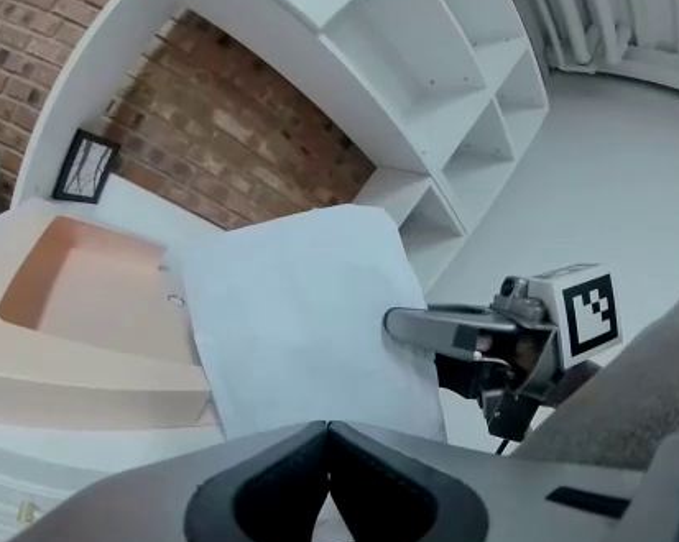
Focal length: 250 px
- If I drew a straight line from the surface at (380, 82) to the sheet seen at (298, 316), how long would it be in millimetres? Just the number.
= 784
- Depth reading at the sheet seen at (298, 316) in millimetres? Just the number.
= 222
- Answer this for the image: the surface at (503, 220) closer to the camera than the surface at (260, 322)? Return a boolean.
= False
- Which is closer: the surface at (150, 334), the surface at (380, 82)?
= surface at (150, 334)
